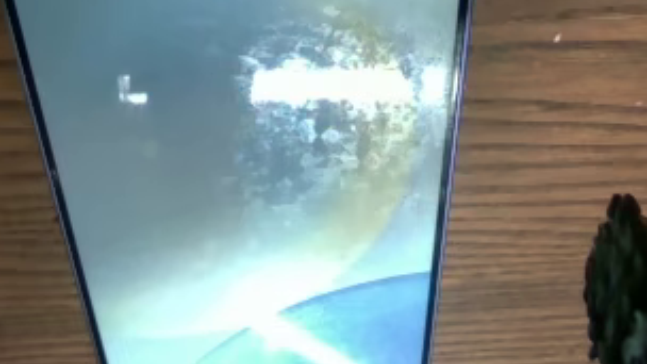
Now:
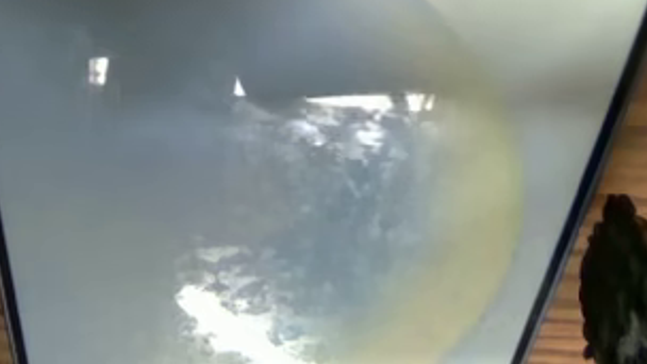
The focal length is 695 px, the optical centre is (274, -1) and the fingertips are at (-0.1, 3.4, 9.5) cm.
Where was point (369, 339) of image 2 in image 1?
[325, 221]
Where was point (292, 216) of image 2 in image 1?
[251, 127]
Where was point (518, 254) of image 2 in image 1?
[420, 141]
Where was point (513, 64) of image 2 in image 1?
[384, 4]
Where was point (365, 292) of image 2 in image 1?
[314, 181]
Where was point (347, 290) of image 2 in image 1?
[301, 181]
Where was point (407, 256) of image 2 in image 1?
[339, 150]
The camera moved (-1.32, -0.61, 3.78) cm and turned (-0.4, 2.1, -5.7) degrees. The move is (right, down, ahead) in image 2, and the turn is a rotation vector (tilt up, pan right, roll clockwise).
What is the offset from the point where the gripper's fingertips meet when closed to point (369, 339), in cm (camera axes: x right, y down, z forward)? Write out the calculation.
In image 1: (325, 221)
Lens distortion: small
Corrected for the turn = (325, 221) rotated by (0.4, -2.1, 5.7) degrees = (277, 218)
Parallax in y = 218 - 339 = -121 px
Pixels from centre = 218 - (-1) = 219 px
Depth = (focal length × move down - pixels from centre × move ahead) / parallax = (695 × (-0.61) - 219 × 3.78) / (-121) = (-423.95 - 827.82) / (-121) = -1251.77 / (-121) = 10.3 cm
Right of the camera = (x - centre x) × depth / focal length = (369 - 274) × 10.3 / 695 = 1.4 cm
Down from the camera = (y - centre y) × depth / focal length = (339 - (-1)) × 10.3 / 695 = 5.0 cm
Offset = (right, down, depth) - fingertips = (1.4, 5.0, 10.3) - (-0.1, 3.4, 9.5) = (1.5, 1.6, 0.8) cm
Would the fingertips close on that exact spot? no
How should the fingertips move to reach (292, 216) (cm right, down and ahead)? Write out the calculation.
In image 1: (251, 127)
Lens distortion: small
Corrected for the turn = (251, 127) rotated by (0.4, -2.1, 5.7) degrees = (213, 118)
Parallax in y = 118 - 216 = -98 px
Pixels from centre = 118 - (-1) = 119 px
Depth = (focal length × move down - pixels from centre × move ahead) / parallax = (695 × (-0.61) - 119 × 3.78) / (-98) = (-423.95 - 449.82) / (-98) = -873.77 / (-98) = 8.9 cm
Right of the camera = (x - centre x) × depth / focal length = (292 - 274) × 8.9 / 695 = 0.2 cm
Down from the camera = (y - centre y) × depth / focal length = (216 - (-1)) × 8.9 / 695 = 2.8 cm
Offset = (right, down, depth) - fingertips = (0.2, 2.8, 8.9) - (-0.1, 3.4, 9.5) = (0.3, -0.6, -0.6) cm
Would the fingertips close on that exact spot? yes
